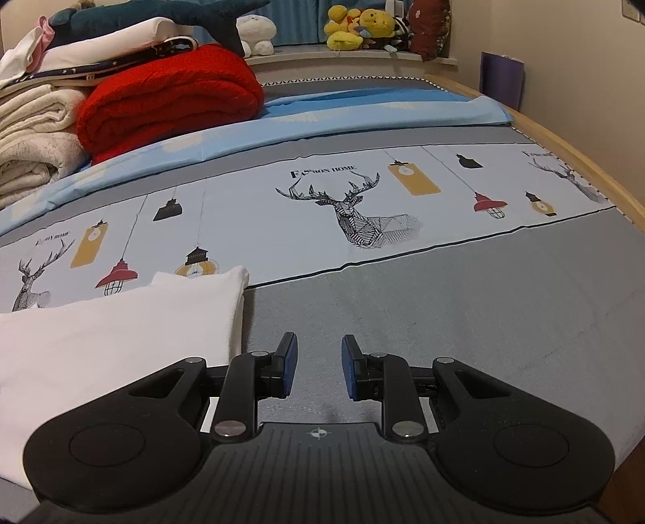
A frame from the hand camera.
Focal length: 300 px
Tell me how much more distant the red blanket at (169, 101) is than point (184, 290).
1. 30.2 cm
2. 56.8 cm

1

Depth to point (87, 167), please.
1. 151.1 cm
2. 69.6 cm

2

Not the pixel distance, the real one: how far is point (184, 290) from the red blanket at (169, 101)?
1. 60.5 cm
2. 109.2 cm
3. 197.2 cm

1

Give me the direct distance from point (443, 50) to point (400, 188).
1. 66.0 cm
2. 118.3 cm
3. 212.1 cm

2

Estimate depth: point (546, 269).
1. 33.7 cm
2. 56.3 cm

1

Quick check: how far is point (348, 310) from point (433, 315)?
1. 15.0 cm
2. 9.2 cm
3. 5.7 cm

2

